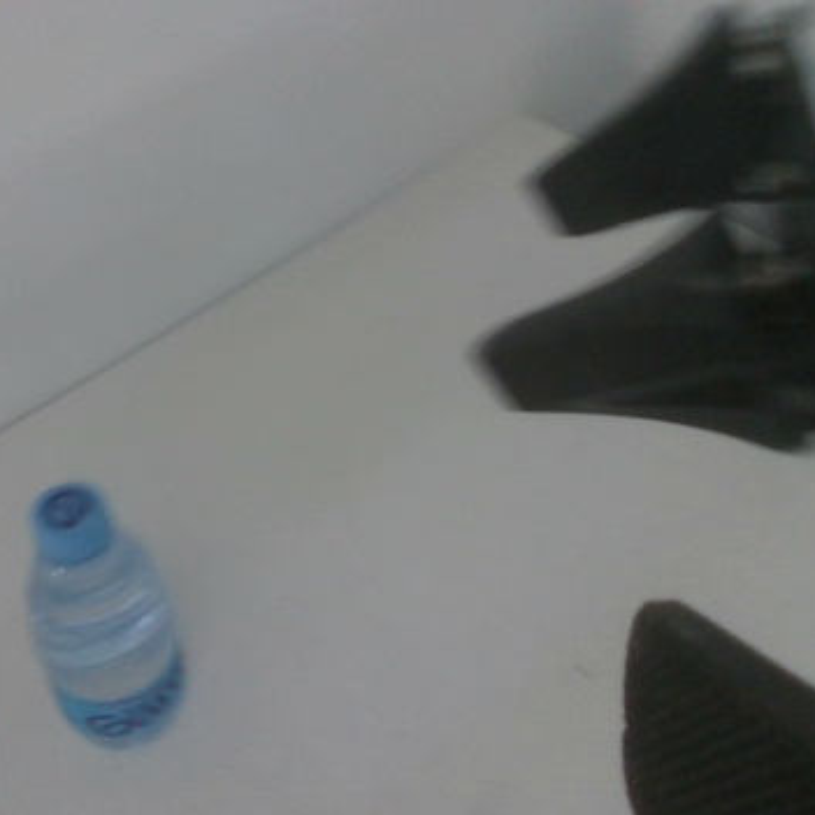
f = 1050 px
the bottle seen at (101,625) width across (millimetres)	62
